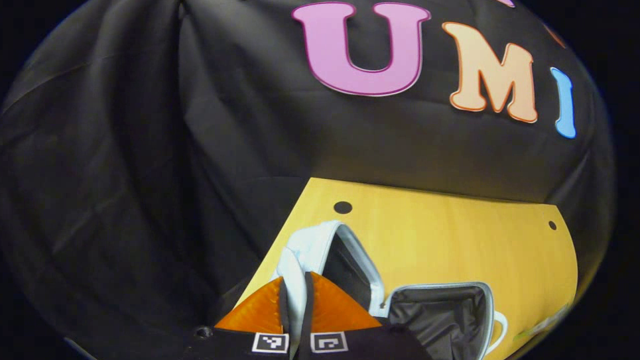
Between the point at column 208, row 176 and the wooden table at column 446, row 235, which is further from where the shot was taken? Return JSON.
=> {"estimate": "point at column 208, row 176"}
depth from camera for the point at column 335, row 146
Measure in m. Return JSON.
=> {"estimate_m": 0.632}
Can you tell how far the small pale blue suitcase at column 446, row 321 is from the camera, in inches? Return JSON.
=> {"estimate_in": 10.5}
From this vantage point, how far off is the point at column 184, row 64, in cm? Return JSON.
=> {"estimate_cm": 47.2}
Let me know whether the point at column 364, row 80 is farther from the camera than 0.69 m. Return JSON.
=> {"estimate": false}
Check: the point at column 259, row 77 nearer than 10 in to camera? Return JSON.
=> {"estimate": false}
